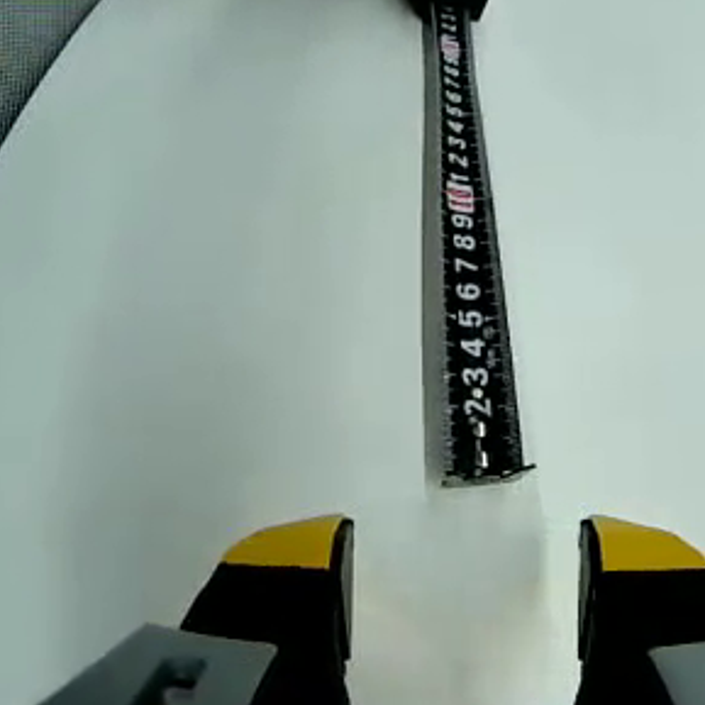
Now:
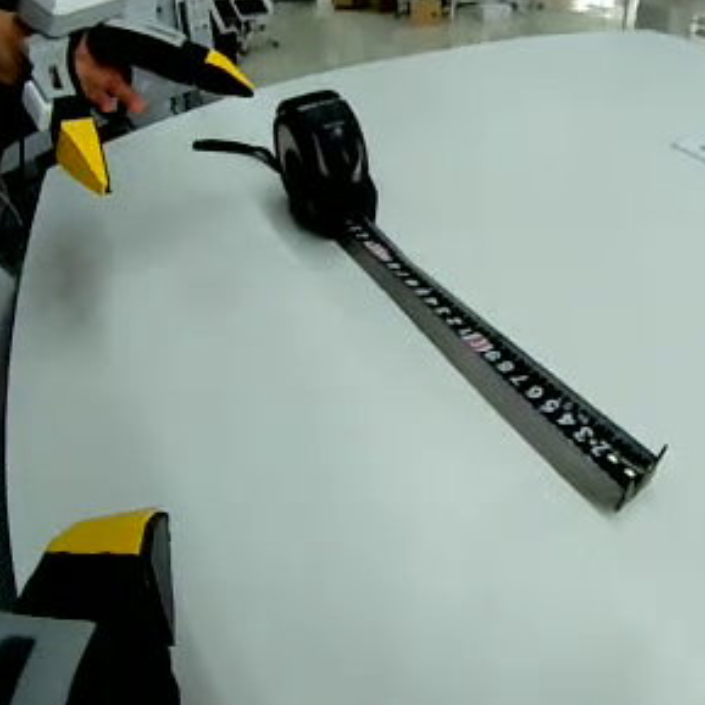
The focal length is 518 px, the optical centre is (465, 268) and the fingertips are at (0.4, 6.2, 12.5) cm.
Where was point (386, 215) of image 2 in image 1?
[496, 21]
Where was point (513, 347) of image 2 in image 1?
[490, 226]
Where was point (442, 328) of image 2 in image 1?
[438, 160]
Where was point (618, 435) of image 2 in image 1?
[507, 405]
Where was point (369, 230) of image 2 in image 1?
[461, 25]
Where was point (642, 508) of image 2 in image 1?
[475, 497]
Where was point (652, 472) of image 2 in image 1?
[510, 476]
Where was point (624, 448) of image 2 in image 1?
[499, 427]
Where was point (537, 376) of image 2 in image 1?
[487, 276]
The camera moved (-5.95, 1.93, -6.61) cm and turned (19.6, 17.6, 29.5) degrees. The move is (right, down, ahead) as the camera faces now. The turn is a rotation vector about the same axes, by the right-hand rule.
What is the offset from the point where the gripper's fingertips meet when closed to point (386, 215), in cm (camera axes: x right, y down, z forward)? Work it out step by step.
In image 1: (496, 21)
Lens distortion: large, but it has little effect on this depth
Corrected for the turn = (496, 21) rotated by (-19.6, -17.6, -29.5) degrees = (265, 256)
Shift in x = 265 - 386 = -121 px
Pixels from centre = 265 - 465 = -200 px
Depth = (focal length * move right - pixels from centre * move ahead) / shift = (518 * (-5.95) - (-200) * (-6.61)) / (-121) = (-3082.1 - 1322) / (-121) = -4404.1 / (-121) = 36.4 cm
Right of the camera = (x - centre x) * depth / focal length = (386 - 465) * 36.4 / 518 = -5.6 cm
Down from the camera = (y - centre y) * depth / focal length = (215 - 268) * 36.4 / 518 = -3.7 cm
From the fingertips = (right, down, depth) - fingertips = (-5.6, -3.7, 36.4) - (0.4, 6.2, 12.5) = (-6.0, -9.9, 23.9) cm
Between the fingers? no
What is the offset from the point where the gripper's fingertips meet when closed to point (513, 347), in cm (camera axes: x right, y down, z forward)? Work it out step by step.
In image 1: (490, 226)
Lens distortion: small
Corrected for the turn = (490, 226) rotated by (-19.6, -17.6, -29.5) degrees = (353, 437)
Shift in x = 353 - 513 = -160 px
Pixels from centre = 353 - 465 = -112 px
Depth = (focal length * move right - pixels from centre * move ahead) / shift = (518 * (-5.95) - (-112) * (-6.61)) / (-160) = (-3082.1 - 740.32) / (-160) = -3822.42 / (-160) = 23.9 cm
Right of the camera = (x - centre x) * depth / focal length = (513 - 465) * 23.9 / 518 = 2.2 cm
Down from the camera = (y - centre y) * depth / focal length = (347 - 268) * 23.9 / 518 = 3.6 cm
From the fingertips = (right, down, depth) - fingertips = (2.2, 3.6, 23.9) - (0.4, 6.2, 12.5) = (1.8, -2.6, 11.4) cm
Between the fingers? no
